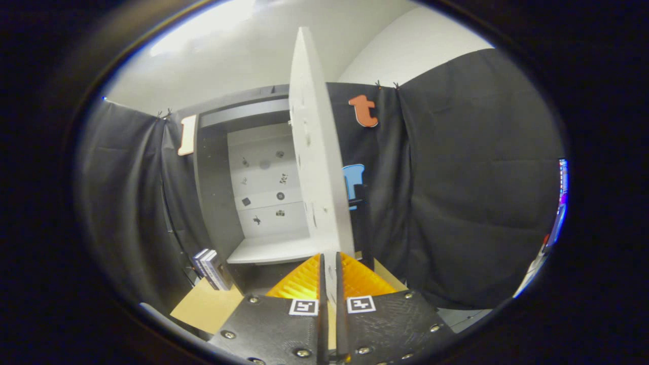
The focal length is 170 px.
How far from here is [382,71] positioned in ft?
3.621

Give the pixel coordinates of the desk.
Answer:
(205, 306)

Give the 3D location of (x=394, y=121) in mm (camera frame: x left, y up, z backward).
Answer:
(-481, 569, -1067)

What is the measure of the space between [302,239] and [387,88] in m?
1.366

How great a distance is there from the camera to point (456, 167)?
722 millimetres

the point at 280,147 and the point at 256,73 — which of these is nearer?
the point at 280,147

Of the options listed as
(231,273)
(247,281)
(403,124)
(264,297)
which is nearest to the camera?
(264,297)

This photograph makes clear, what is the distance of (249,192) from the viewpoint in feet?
2.358

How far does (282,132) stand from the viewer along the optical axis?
2.480 feet

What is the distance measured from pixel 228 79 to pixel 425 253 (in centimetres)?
283.6

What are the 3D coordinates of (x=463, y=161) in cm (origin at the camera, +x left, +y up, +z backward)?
(-72.5, 16.8, -66.8)

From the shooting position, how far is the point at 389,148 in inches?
42.21

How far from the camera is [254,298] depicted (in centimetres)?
6.2

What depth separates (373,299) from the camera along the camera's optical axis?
0.065 meters

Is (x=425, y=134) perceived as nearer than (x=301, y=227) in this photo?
No

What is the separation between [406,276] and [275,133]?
1592mm

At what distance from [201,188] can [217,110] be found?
31.8cm

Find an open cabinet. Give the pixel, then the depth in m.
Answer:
(253, 203), 0.720 m

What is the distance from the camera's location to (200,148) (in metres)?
0.418
